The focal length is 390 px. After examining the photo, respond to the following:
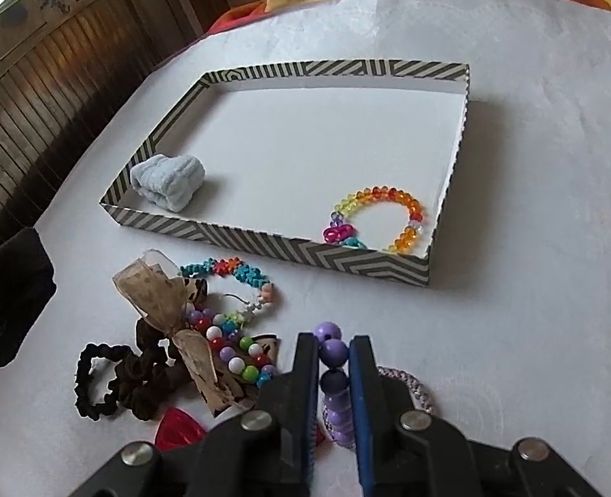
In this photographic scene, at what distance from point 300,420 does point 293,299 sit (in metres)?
0.183

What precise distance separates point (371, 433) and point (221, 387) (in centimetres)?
15.4

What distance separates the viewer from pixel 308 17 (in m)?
0.454

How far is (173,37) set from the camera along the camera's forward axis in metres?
0.759

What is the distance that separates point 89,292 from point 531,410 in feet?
1.261

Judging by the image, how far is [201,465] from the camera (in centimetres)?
6.7

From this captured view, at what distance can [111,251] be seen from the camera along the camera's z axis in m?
0.364

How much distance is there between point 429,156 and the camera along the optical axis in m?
0.308

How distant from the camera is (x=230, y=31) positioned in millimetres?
509

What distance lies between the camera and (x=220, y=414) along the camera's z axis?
0.228 metres

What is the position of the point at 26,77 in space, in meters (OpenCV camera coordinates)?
(-0.483, -0.288, 0.480)

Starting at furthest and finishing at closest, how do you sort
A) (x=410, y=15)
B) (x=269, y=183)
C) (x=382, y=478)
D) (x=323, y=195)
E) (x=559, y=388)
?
(x=410, y=15) → (x=269, y=183) → (x=323, y=195) → (x=559, y=388) → (x=382, y=478)

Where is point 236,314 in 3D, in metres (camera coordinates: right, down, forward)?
(-0.049, 0.047, 0.265)

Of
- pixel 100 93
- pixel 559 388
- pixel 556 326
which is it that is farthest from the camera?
pixel 100 93

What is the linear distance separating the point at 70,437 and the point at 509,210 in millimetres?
397

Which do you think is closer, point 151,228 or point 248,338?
point 248,338

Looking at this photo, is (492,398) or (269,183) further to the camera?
(269,183)

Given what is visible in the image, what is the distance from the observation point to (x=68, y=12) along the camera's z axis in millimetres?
501

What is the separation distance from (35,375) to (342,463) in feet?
1.020

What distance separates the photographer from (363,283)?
0.259m

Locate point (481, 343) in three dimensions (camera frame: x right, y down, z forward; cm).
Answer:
(10.6, 5.8, 20.9)

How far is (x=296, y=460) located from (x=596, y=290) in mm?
233

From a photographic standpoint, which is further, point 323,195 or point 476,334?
point 323,195
